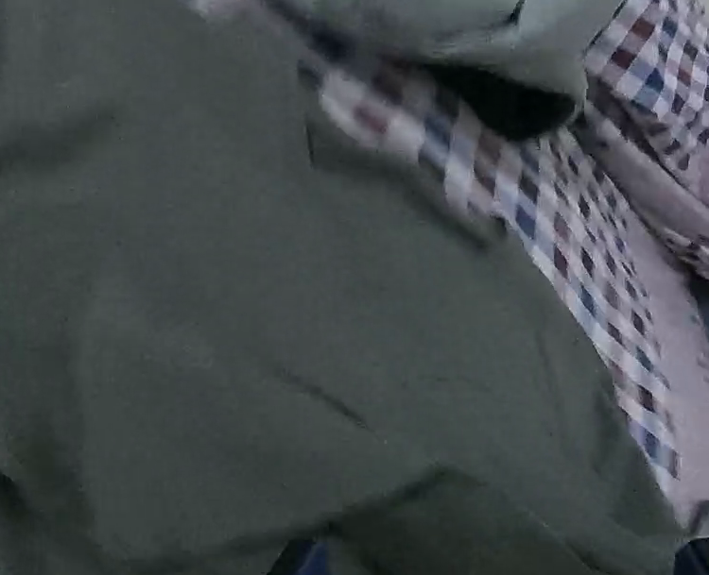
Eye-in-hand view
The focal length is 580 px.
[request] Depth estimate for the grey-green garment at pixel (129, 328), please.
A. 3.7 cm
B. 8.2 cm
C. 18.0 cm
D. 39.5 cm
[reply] C
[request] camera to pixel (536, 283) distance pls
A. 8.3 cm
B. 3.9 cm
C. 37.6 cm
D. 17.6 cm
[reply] C
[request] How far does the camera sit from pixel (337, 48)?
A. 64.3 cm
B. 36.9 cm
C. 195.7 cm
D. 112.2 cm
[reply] B
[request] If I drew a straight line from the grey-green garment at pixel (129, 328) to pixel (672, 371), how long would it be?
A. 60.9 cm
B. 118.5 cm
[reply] A
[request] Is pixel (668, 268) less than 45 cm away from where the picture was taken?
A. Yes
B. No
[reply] B
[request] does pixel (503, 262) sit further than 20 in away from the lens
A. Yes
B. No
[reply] B
